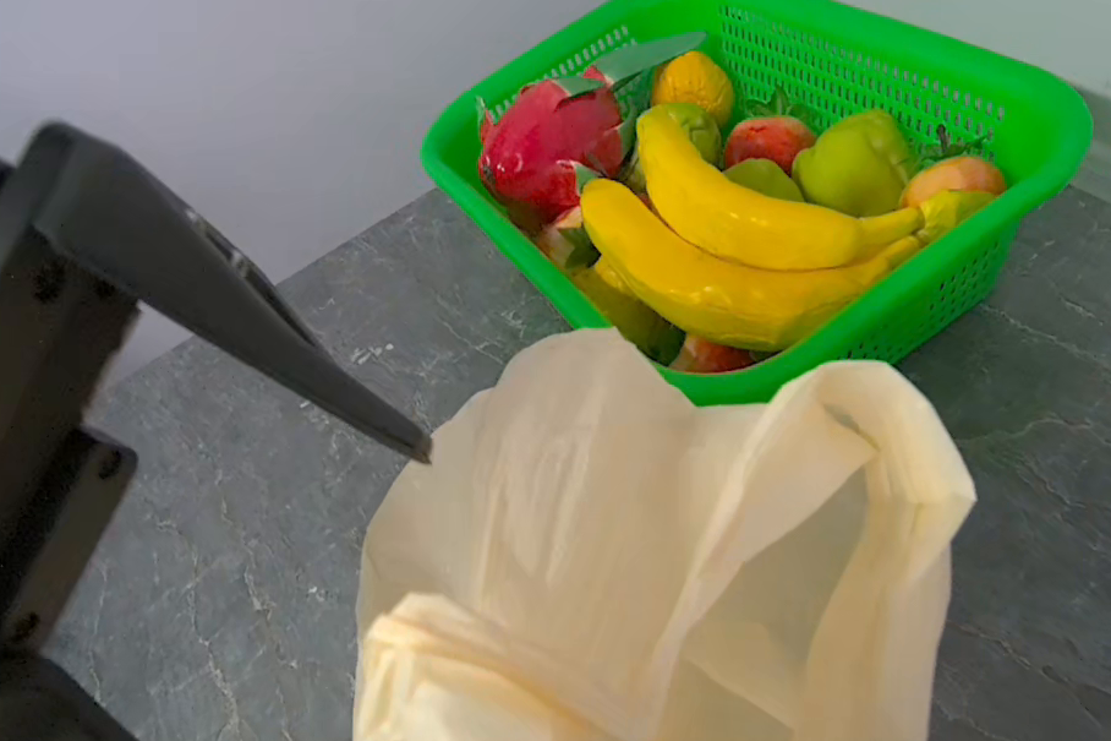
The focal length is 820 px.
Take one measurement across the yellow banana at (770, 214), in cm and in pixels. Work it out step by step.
Actual size ≈ 13.6 cm
Edge pixels: (639, 163), (870, 254)
Size in the image = √((870 − 639)² + (254 − 163)²) = 248 px
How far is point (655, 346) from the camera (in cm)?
47.3
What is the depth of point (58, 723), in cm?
17.0
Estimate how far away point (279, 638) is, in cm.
48.1
